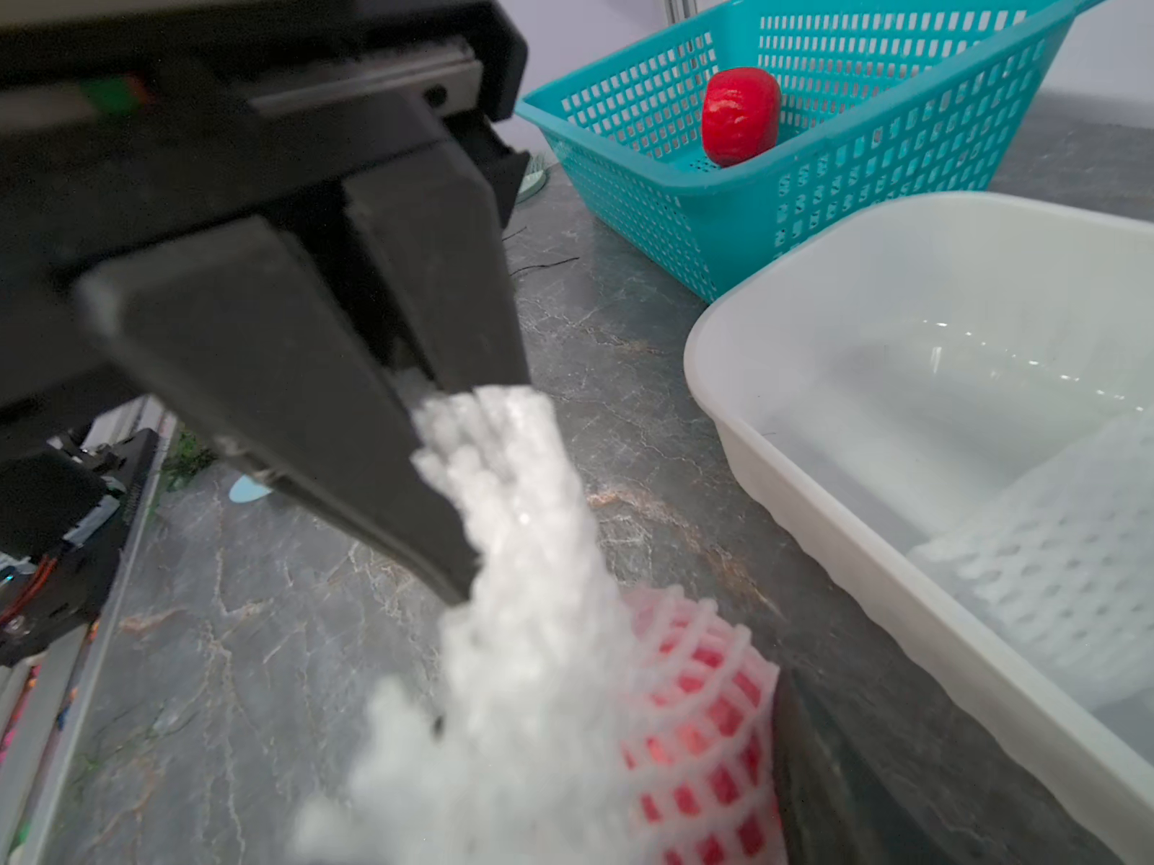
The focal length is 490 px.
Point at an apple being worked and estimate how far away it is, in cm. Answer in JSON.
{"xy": [741, 106], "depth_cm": 39.9}
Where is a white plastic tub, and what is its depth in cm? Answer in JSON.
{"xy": [910, 365], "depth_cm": 23.8}
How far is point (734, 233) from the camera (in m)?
0.232
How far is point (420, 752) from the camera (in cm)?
7.2
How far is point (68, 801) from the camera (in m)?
0.215
